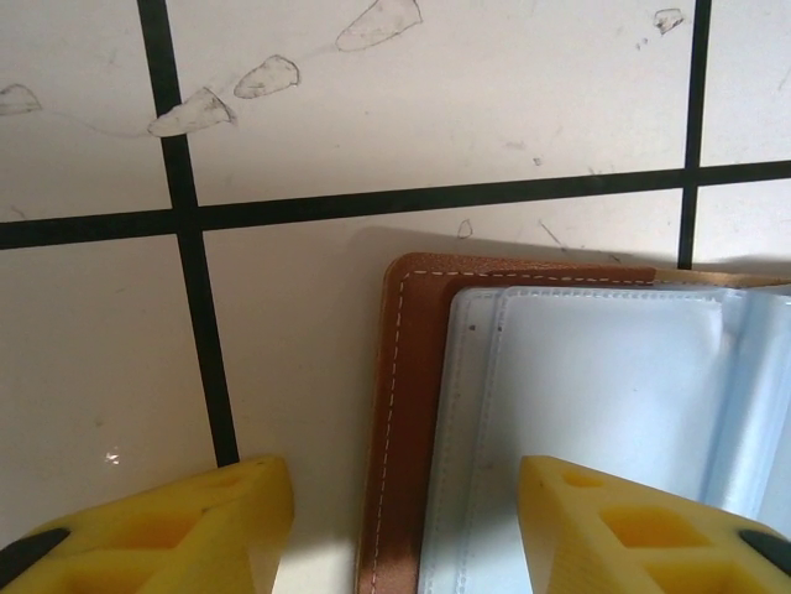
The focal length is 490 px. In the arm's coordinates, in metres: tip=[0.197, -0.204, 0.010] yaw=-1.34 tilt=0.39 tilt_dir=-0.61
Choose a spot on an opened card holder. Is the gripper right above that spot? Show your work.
Opened card holder: at (399, 371)
Going straight down, the gripper lands at: (399, 476)
Error right in the picture: about 0.000 m
Error up in the picture: about 0.022 m
Picture right, in the arm's axes = (cos(yaw), sin(yaw)) = (cos(-1.34), sin(-1.34)) = (0.229, -0.973)
Picture up, in the arm's axes = (-sin(yaw), cos(yaw)) = (0.973, 0.229)
Move = error right * picture right + error up * picture up = 0.000 * (0.229, -0.973) + 0.022 * (0.973, 0.229) = (0.021, 0.005) m
Target = tip + move = (0.197, -0.204) + (0.021, 0.005) = (0.218, -0.199) m
Distance to move = sqrt(0.021^2 + 0.005^2) = 0.022 m
Lined up (within 0.02 m)? 0.022 >= 0.02, so no
